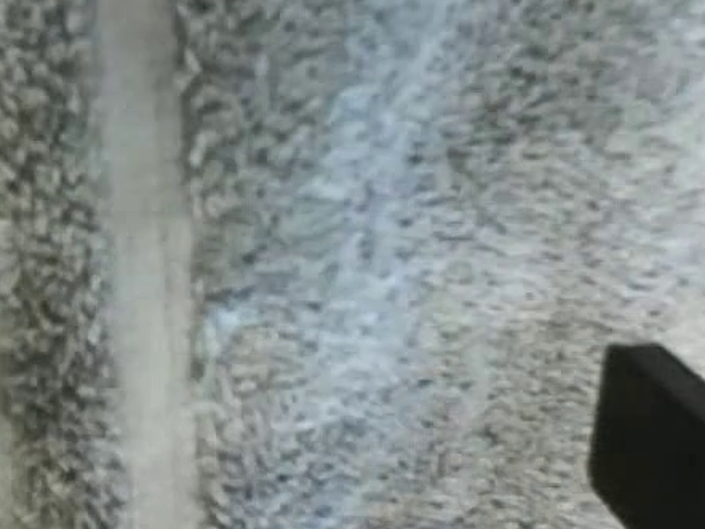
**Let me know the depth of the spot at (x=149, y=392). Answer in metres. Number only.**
0.179

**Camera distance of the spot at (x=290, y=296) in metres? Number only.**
0.182

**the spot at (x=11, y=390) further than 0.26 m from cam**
No.

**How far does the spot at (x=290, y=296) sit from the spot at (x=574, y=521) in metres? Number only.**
0.075

